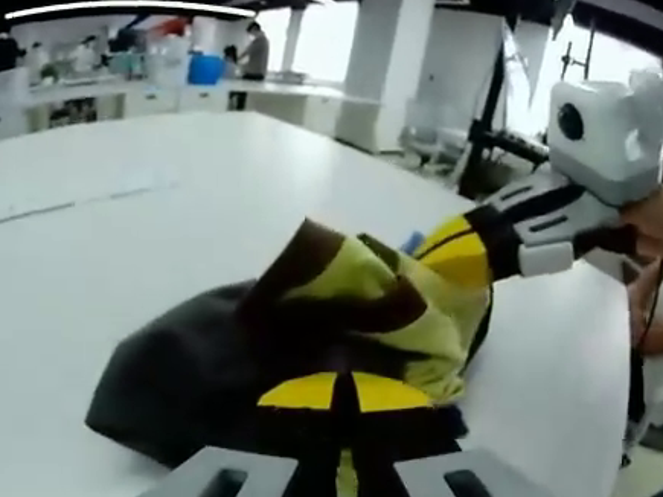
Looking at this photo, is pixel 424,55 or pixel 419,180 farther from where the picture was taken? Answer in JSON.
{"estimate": "pixel 424,55"}
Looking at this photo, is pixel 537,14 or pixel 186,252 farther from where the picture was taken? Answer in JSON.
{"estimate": "pixel 537,14"}
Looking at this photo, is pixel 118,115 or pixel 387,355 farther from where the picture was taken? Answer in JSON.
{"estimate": "pixel 118,115"}
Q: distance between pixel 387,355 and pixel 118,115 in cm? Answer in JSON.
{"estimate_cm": 252.5}
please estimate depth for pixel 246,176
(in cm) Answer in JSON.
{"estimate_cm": 47.7}
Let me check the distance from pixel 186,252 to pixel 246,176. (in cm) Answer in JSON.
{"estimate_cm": 22.9}
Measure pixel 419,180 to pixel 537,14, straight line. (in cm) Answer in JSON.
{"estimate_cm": 427.4}
